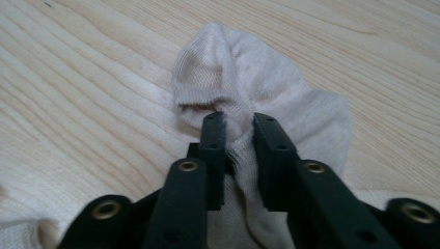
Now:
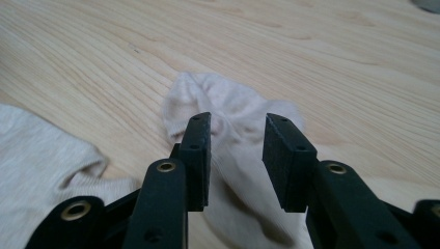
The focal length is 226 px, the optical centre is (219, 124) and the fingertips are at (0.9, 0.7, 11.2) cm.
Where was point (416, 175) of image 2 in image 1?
[417, 184]
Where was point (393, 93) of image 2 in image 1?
[393, 74]
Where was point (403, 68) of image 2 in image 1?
[404, 40]
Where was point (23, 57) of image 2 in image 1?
out of view
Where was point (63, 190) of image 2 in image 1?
out of view
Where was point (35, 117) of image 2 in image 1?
out of view
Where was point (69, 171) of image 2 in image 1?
out of view
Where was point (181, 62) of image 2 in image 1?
[117, 25]
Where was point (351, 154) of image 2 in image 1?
[345, 158]
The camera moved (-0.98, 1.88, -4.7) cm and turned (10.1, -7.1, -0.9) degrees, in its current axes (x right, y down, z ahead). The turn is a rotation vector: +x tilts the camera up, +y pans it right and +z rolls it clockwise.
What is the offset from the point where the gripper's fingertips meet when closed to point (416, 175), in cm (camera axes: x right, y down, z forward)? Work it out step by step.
In image 1: (417, 184)
Lens distortion: small
Corrected for the turn = (417, 184) rotated by (-10.1, 7.1, 0.9) degrees = (490, 245)
Parallax in x = 490 - 416 = 74 px
Pixels from centre = 490 - 219 = 271 px
Depth = (focal length · move right - pixels from centre · move ahead) / parallax = (226 · (-0.98) - 271 · (-4.7)) / 74 = (-221.48 - (-1273.7)) / 74 = 1052.22 / 74 = 14.2 cm
Right of the camera ≈ 12.5 cm
Down from the camera ≈ 3.3 cm
From the fingertips = (right, down, depth) - fingertips = (12.5, 3.3, 14.2) - (0.9, 0.7, 11.2) = (11.6, 2.6, 3.0) cm
Would the fingertips close on that exact spot? no
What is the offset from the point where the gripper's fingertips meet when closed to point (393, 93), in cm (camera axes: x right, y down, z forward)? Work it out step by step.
In image 1: (393, 74)
Lens distortion: small
Corrected for the turn = (393, 74) rotated by (-10.1, 7.1, 0.9) degrees = (438, 115)
Parallax in x = 438 - 393 = 45 px
Pixels from centre = 438 - 219 = 219 px
Depth = (focal length · move right - pixels from centre · move ahead) / parallax = (226 · (-0.98) - 219 · (-4.7)) / 45 = (-221.48 - (-1029.3)) / 45 = 807.82 / 45 = 18.0 cm
Right of the camera ≈ 14.0 cm
Down from the camera ≈ -2.4 cm
From the fingertips = (right, down, depth) - fingertips = (14.0, -2.4, 18.0) - (0.9, 0.7, 11.2) = (13.1, -3.1, 6.8) cm
Would the fingertips close on that exact spot? no
